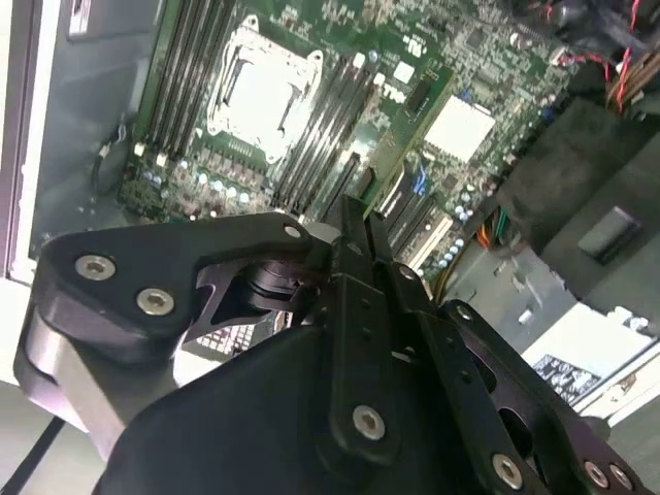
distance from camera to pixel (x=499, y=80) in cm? 32.5 centimeters
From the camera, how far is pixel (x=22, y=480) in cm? 130.2 centimeters
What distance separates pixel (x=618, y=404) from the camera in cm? 54.8 centimeters
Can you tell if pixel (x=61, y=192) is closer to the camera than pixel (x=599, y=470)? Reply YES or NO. NO
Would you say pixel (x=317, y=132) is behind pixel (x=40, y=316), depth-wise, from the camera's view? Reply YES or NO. YES
